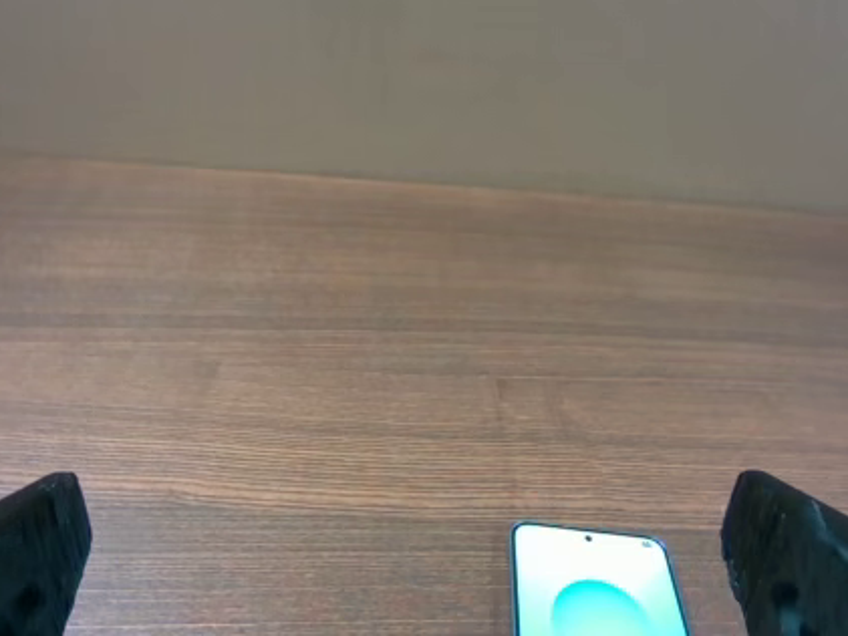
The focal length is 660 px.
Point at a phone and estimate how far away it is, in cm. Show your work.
Pixel: (595, 578)
Edges: (512, 579), (675, 579)
Span in pixels = 675 - 512 = 163 px
Physical span: about 7.0 cm
Depth = focal length * physical span / span in pixels = 660 * 7.0 / 163 = 28.3 cm
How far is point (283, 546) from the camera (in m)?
0.282
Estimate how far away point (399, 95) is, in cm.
58.6
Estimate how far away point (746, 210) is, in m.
0.643
